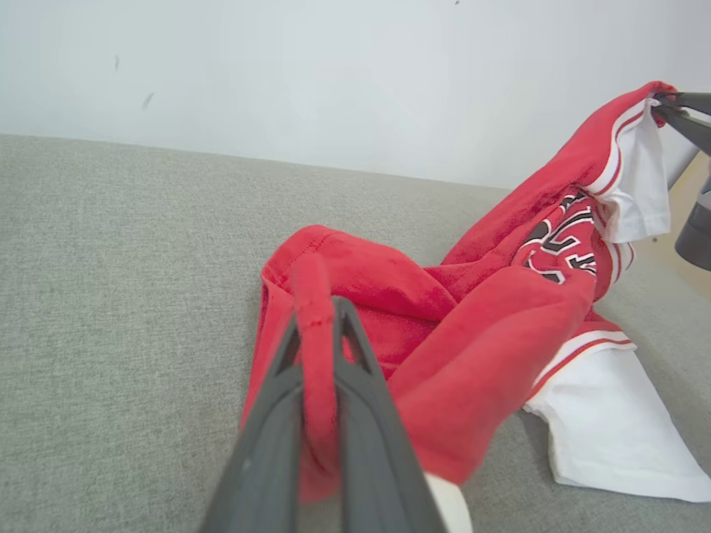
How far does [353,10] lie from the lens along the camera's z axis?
1.714 ft

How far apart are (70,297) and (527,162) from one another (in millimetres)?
794

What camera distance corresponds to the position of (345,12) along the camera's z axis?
0.519 meters

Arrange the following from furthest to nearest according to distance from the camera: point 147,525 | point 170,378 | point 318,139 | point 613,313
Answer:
point 318,139 > point 613,313 > point 170,378 > point 147,525

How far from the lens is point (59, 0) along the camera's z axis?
1.245 feet

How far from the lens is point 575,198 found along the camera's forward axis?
0.955ft

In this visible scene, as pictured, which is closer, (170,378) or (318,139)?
(170,378)

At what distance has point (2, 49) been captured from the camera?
0.376 meters

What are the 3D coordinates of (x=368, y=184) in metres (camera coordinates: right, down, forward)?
(0.013, -0.084, 0.444)

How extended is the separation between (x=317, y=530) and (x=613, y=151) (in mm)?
289

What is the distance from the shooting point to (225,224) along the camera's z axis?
0.278 meters

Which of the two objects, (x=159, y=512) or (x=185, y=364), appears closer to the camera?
(x=159, y=512)

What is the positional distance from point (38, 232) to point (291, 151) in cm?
40.3

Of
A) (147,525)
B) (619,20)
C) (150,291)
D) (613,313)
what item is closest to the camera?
(147,525)

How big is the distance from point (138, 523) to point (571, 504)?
20.5 centimetres

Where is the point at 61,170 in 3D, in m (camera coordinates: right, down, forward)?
(-0.198, -0.066, 0.266)

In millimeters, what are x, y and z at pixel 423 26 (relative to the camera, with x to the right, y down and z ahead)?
(88, -315, 577)

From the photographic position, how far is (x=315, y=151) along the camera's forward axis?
60.0 cm

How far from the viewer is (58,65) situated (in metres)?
0.406

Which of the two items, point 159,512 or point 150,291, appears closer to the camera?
point 159,512

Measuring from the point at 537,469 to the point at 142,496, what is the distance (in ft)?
0.628

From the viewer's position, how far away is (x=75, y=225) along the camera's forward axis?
0.226 metres

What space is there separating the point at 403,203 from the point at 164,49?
0.307 metres
